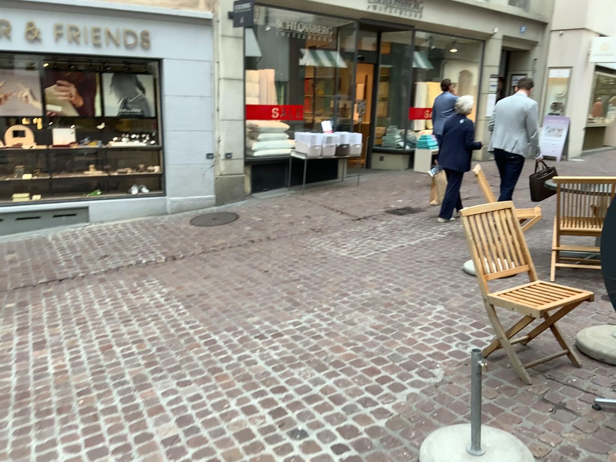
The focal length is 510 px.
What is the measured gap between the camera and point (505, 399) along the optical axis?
260 centimetres

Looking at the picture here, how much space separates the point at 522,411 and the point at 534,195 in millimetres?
2455

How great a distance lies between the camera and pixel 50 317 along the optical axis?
419 centimetres

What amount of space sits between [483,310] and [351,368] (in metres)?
1.30

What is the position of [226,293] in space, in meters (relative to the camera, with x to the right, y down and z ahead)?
(-0.67, 0.55, 4.51)

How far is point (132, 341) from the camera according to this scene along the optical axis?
3631mm

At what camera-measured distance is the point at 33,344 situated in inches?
145

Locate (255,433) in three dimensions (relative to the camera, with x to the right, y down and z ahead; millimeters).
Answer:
(-229, 966, 2459)

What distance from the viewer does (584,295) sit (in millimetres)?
2832

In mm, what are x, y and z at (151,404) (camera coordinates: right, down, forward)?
(-821, 939, 2789)

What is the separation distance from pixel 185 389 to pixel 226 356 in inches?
17.3

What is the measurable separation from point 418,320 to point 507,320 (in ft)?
1.97

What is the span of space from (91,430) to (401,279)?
283 cm

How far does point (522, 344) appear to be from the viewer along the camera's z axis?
3.09 metres

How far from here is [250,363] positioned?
126 inches

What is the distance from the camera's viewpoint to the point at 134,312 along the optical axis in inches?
165

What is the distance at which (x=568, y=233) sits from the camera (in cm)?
430

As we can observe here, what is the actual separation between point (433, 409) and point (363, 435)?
16.2 inches
